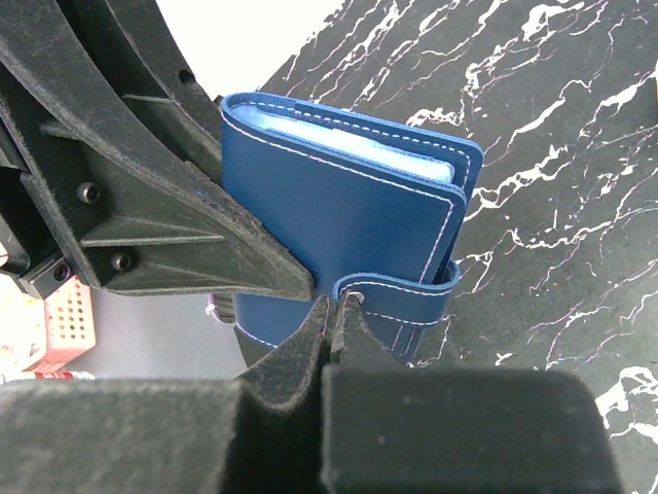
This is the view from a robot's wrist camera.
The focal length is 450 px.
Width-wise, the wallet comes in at 6.8 cm.
